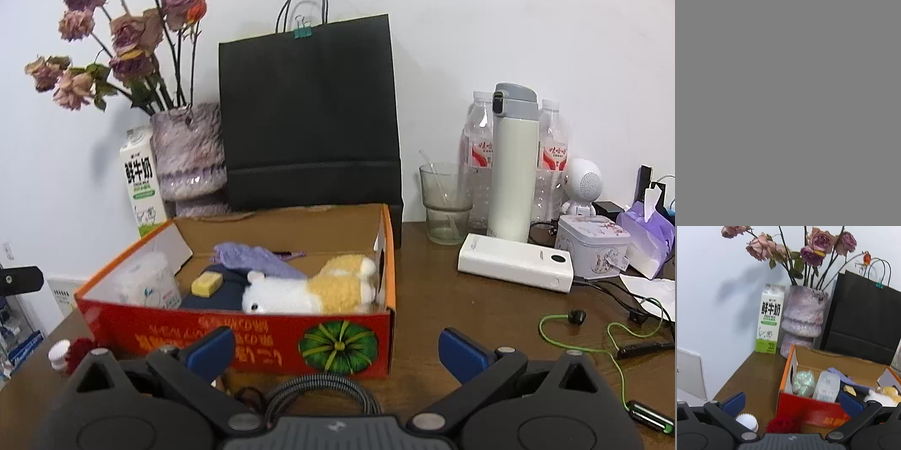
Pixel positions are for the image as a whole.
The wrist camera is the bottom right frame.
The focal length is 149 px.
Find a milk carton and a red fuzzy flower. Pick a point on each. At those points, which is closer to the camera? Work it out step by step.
Milk carton: pixel (768, 320), depth ≈ 47.0 cm
Red fuzzy flower: pixel (783, 424), depth ≈ 21.6 cm
Compare the depths: 21.6 < 47.0
Answer: red fuzzy flower
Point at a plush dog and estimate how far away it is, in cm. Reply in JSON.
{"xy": [886, 394], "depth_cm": 31.9}
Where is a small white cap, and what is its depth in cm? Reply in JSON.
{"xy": [746, 421], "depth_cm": 22.8}
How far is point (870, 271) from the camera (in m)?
0.44
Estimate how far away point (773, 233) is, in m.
0.43
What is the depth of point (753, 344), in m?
0.63
